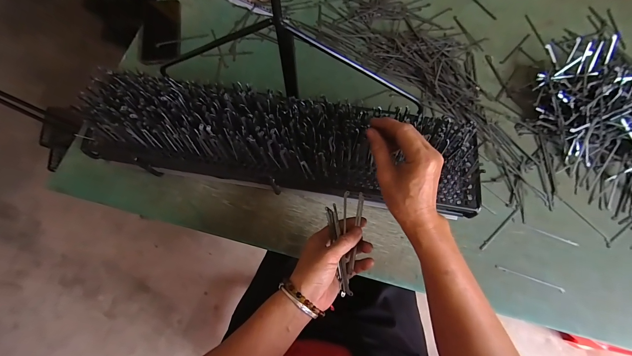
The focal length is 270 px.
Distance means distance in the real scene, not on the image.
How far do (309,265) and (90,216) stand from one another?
1.136 metres

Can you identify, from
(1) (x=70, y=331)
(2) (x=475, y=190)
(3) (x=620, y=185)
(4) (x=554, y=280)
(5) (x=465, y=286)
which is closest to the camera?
(5) (x=465, y=286)

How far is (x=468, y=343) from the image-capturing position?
26.8 cm

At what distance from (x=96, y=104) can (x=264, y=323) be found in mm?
376

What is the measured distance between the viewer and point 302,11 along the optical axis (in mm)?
612

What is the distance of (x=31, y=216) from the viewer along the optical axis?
1.042 m

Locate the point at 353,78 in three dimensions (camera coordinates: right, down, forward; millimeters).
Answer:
(75, -199, 541)

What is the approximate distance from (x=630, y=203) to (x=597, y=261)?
134 millimetres

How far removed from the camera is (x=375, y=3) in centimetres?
62.0

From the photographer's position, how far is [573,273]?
447 mm

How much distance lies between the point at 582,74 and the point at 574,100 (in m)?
0.062

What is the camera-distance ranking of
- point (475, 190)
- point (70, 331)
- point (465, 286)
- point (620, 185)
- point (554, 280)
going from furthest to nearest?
point (70, 331)
point (620, 185)
point (554, 280)
point (475, 190)
point (465, 286)

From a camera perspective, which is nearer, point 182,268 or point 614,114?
point 614,114

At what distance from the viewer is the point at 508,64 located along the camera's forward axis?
570mm

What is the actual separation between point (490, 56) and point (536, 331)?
0.995 metres

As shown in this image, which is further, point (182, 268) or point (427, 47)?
point (182, 268)

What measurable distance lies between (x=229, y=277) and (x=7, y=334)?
81.0 centimetres

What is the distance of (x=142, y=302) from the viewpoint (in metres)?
0.967

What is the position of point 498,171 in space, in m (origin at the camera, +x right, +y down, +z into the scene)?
(0.337, -0.012, 0.497)

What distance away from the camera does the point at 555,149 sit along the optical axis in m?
0.510

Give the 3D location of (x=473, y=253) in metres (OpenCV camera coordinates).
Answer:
(0.267, 0.128, 0.457)

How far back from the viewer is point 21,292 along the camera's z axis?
1.019 m

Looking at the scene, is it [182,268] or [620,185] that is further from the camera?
[182,268]
